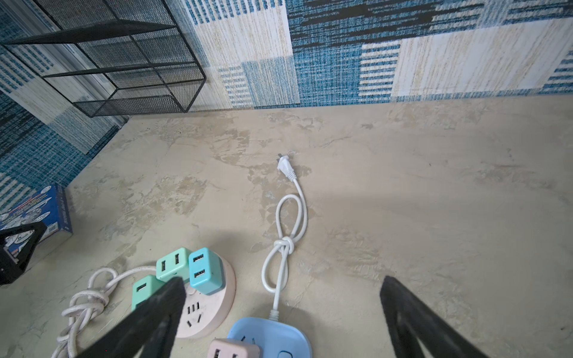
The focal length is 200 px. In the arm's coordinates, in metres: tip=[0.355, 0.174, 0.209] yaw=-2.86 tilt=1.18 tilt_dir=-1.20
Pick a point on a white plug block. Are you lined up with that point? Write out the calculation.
White plug block: at (206, 310)
Going straight down, the gripper lands at: (318, 331)
Offset right in the image ≈ -0.135 m
Offset up in the image ≈ 0.022 m
Image right, in the arm's axes = (cos(yaw), sin(yaw)) = (cos(-2.86), sin(-2.86)) = (-0.961, -0.278)
Image up, in the arm's axes = (-sin(yaw), cos(yaw)) = (0.278, -0.961)
Move = offset right · image right + offset up · image up = -0.135 · (-0.961, -0.278) + 0.022 · (0.278, -0.961) = (0.136, 0.016) m
New position = tip + move = (0.355, 0.174) + (0.136, 0.016) = (0.491, 0.190) m
Distance to move = √(0.136² + 0.016²) = 0.137 m
Lined up (within 0.02 m)? 0.137 ≥ 0.02, so no
